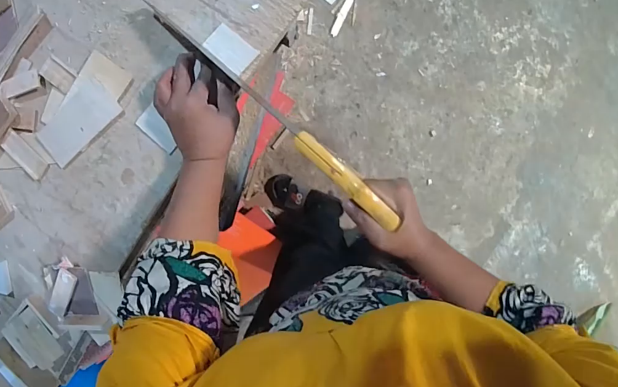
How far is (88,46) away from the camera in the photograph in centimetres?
44.4

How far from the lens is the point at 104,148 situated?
0.473m

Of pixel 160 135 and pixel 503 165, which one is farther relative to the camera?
pixel 503 165

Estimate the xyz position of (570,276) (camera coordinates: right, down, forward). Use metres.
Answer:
(1.157, 0.355, 1.337)

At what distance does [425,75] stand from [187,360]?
3.681 feet

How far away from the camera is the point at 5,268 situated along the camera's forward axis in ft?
1.624

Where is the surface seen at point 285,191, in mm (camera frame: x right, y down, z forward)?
(-75, -7, 1212)

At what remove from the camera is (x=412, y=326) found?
0.945 ft

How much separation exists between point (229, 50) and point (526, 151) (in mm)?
1194

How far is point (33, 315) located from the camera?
484 millimetres

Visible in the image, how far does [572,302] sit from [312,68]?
1.515m

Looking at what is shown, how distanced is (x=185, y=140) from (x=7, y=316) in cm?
50.9

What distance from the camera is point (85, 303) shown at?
484 millimetres

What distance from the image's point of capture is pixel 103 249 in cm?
49.9

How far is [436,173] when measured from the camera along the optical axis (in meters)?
1.228

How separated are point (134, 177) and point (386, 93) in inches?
35.60

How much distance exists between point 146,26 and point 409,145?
3.095 ft

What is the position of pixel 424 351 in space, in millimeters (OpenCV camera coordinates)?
(88, 115, 254)

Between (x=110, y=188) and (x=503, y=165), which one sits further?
(x=503, y=165)

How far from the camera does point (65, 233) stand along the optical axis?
0.494m
